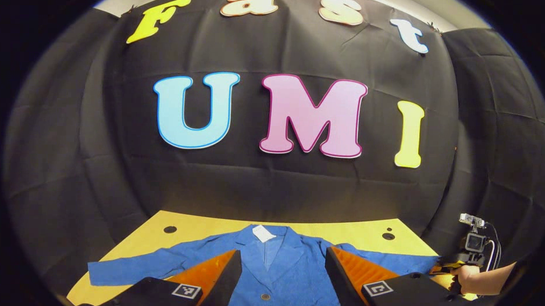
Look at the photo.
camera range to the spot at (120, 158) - 620mm
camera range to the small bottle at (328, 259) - not in the image
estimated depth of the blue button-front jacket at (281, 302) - 257mm
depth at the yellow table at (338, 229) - 599mm
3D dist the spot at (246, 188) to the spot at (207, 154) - 204mm
